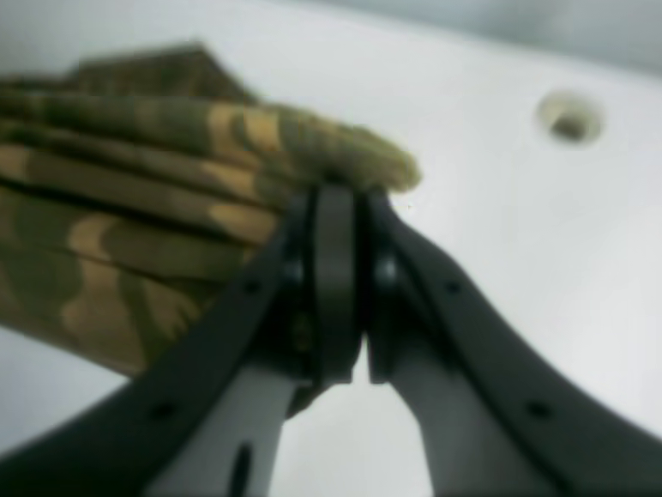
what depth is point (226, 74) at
Approximately 443 mm

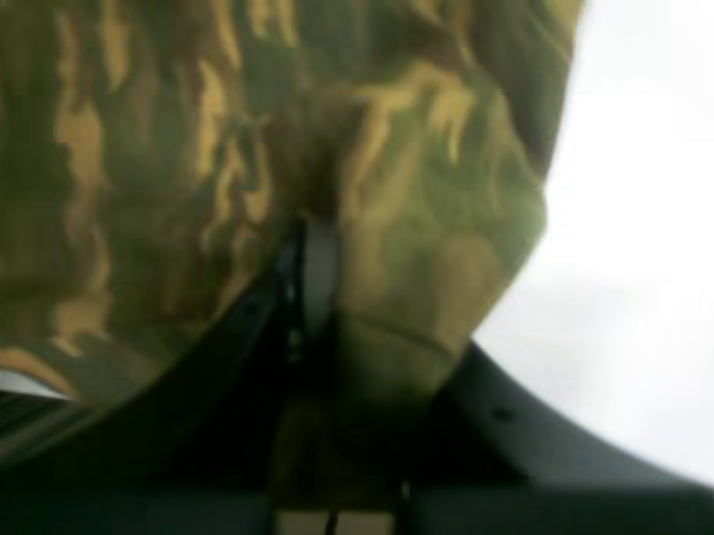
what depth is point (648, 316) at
Approximately 163 mm

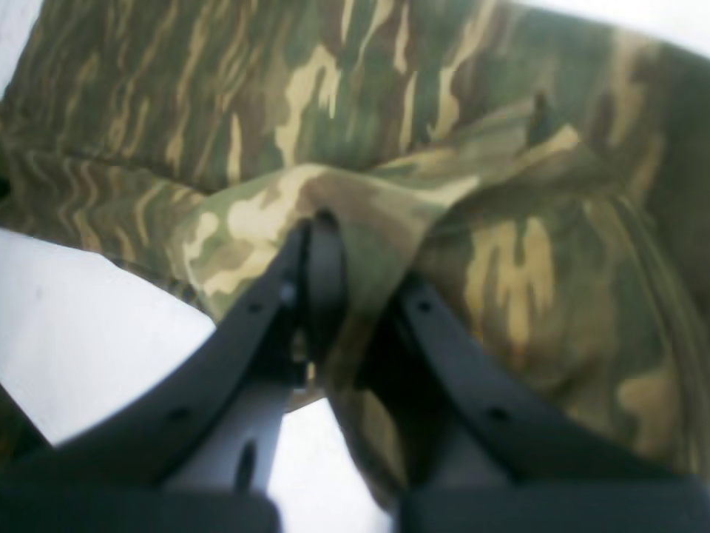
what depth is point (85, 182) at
Approximately 355 mm

